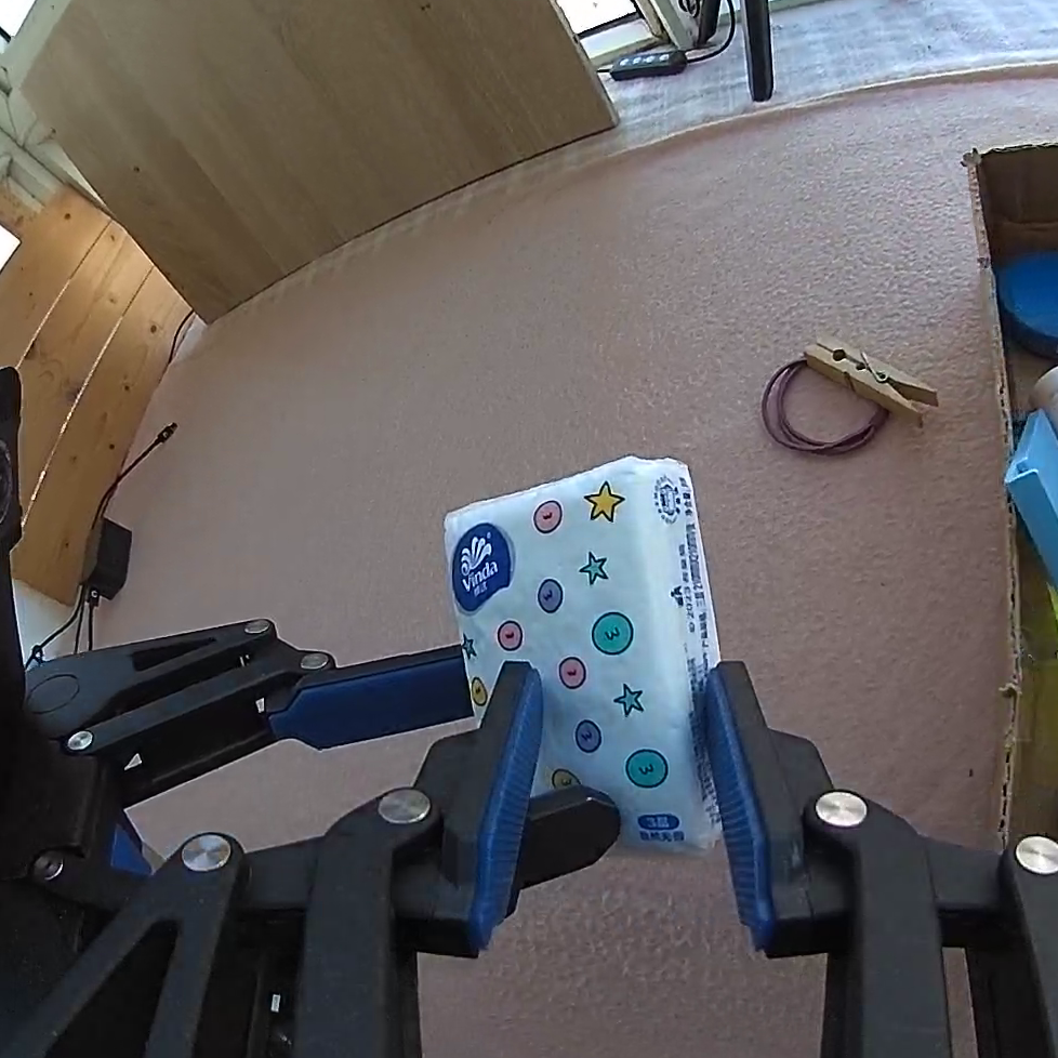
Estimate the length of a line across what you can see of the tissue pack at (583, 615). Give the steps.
Actual span ≈ 6.2 cm
Opposite edges: (562, 480), (614, 801)
Span in the image = √((614 − 562)² + (801 − 480)²) = 325 px
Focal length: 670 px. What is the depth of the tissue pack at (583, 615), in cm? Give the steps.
Distance from the camera = focal length × actual span ÷ span in the image = 670 × 6.2 ÷ 325 = 12.8 cm
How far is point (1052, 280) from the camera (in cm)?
20.9
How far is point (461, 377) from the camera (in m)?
0.375
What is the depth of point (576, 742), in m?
0.120
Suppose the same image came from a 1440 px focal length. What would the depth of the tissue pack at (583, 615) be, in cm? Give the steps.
Distance from the camera = focal length × actual span ÷ span in the image = 1440 × 6.2 ÷ 325 = 27.5 cm
